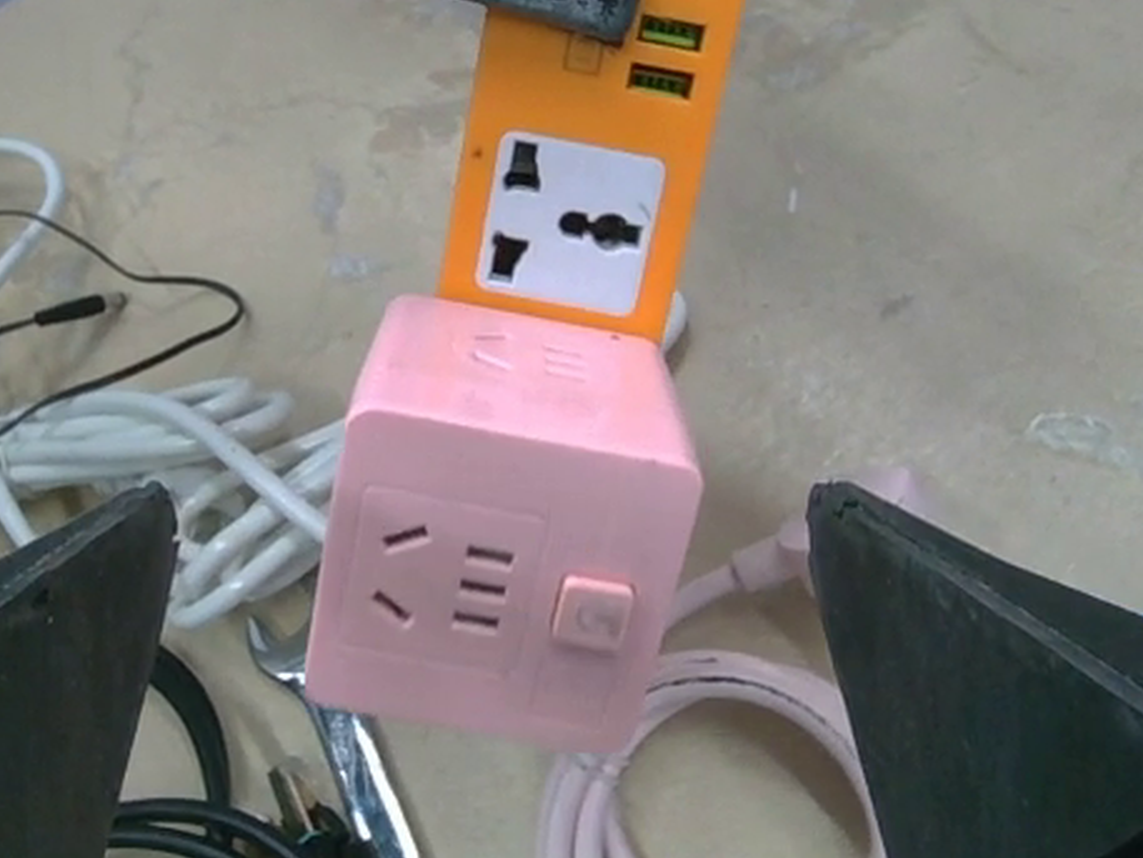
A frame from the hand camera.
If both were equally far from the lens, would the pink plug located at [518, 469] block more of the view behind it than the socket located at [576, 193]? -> yes
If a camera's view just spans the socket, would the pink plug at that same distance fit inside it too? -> no
